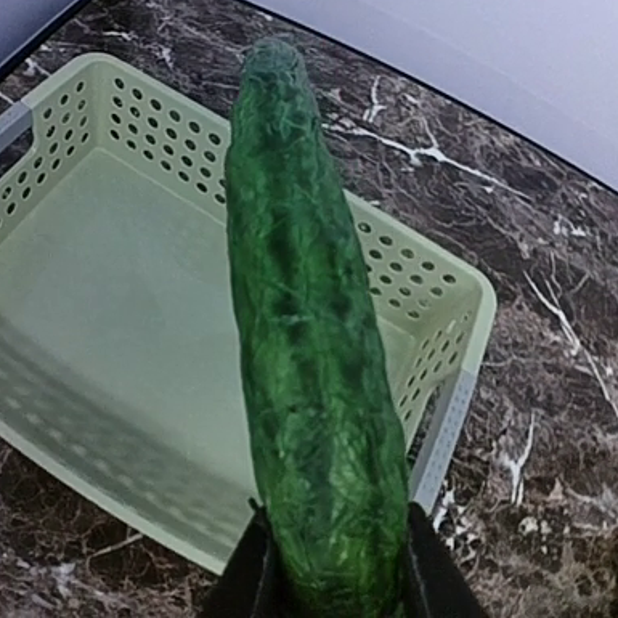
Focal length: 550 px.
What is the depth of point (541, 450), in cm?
35.8
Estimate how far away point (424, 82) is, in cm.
56.7
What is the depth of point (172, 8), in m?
0.486
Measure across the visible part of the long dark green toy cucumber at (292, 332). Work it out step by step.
Physical size ≈ 2.4 cm
Opposite edges: (241, 341), (374, 319)
Apparent size = √((374 - 241)² + (341 - 319)²) = 135 px
